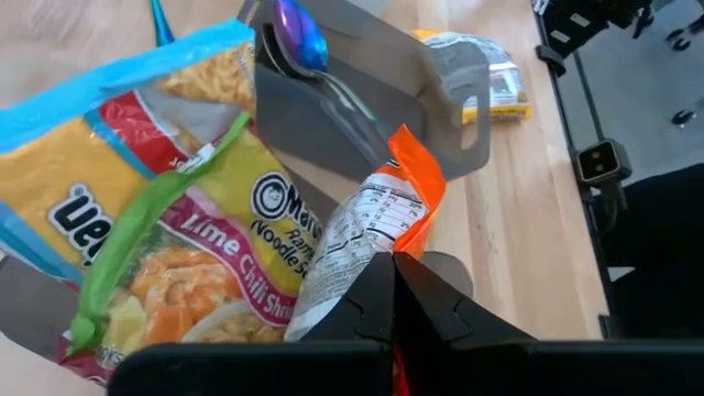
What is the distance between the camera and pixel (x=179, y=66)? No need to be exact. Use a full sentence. In camera coordinates, pixel (x=179, y=66) has a depth of 0.13 m.
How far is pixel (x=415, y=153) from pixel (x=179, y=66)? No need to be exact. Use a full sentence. Pixel (x=179, y=66) lies at a distance from pixel (x=415, y=153) of about 0.10 m.
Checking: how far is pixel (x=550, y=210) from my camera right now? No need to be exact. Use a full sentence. Along the camera's viewing axis, pixel (x=550, y=210) is 0.40 m out.
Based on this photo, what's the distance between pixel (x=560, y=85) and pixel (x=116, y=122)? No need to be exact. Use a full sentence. The distance from pixel (x=560, y=85) to pixel (x=116, y=122) is 0.59 m.
